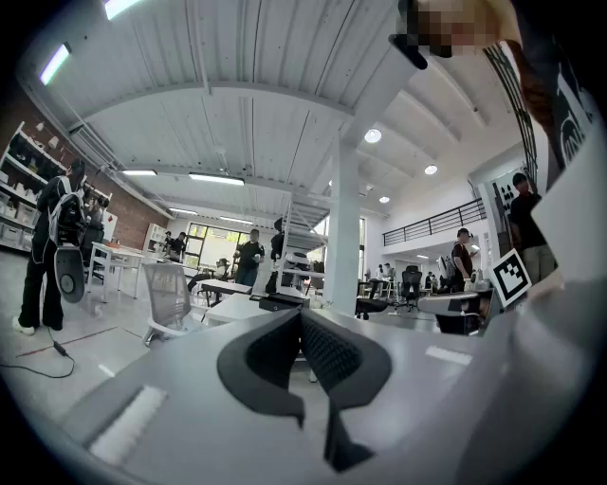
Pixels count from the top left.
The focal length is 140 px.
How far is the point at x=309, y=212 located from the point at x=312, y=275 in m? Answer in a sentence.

From the point at x=309, y=212 to the point at x=312, y=275 it is 1.00 meters.

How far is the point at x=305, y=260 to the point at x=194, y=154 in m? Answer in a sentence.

The point at x=194, y=154 lies at a distance from the point at x=305, y=260 of about 3.06 meters.

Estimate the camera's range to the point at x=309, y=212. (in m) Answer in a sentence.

Looking through the camera, the point at x=309, y=212 is about 2.08 meters away.

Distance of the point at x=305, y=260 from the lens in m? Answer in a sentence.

The camera sees the point at x=305, y=260 at a depth of 1.74 meters.

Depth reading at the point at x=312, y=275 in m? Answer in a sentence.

The point at x=312, y=275 sits 1.45 meters from the camera.

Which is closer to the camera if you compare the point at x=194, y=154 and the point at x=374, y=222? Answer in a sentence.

Between the point at x=194, y=154 and the point at x=374, y=222, the one more in the foreground is the point at x=194, y=154.

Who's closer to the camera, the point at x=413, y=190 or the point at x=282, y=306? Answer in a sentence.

Comparing the point at x=413, y=190 and the point at x=282, y=306, the smaller distance from the camera belongs to the point at x=282, y=306.

